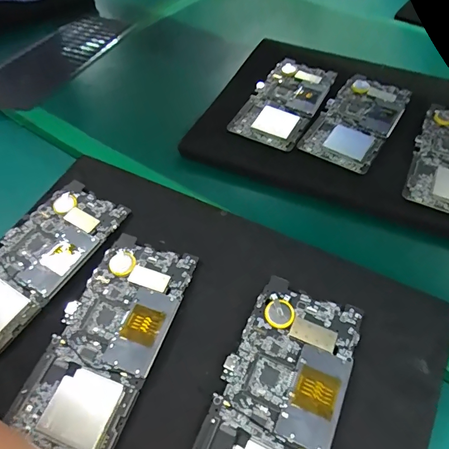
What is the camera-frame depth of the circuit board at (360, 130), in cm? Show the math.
Edges: (379, 83), (329, 162)
Real size across the view ≈ 9.9 cm
Apparent size = √((379 − 329)² + (162 − 83)²) = 93 px
Focal length ≈ 370 px
Depth = focal length × real size ÷ apparent size = 370 × 9.9 ÷ 93 = 39.4 cm
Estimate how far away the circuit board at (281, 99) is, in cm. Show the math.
Edges: (227, 129), (336, 73)
Real size across the view ≈ 13.5 cm
Apparent size = √((336 − 227)² + (129 − 73)²) = 123 px
Depth = focal length × real size ÷ apparent size = 370 × 13.5 ÷ 123 = 40.6 cm
